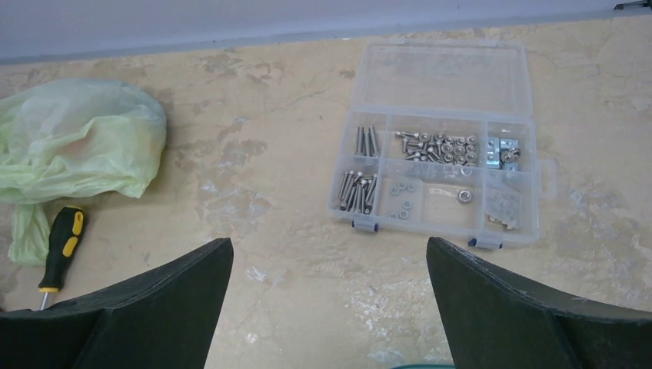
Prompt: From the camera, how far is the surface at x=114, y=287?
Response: The surface at x=114, y=287 is at a depth of 89mm.

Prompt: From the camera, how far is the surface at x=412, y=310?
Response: The surface at x=412, y=310 is at a depth of 322mm.

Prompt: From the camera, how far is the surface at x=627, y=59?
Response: The surface at x=627, y=59 is at a depth of 399mm.

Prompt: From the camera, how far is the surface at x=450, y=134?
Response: The surface at x=450, y=134 is at a depth of 389mm.

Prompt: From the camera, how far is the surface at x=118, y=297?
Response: The surface at x=118, y=297 is at a depth of 78mm.

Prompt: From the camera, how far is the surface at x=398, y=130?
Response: The surface at x=398, y=130 is at a depth of 404mm.

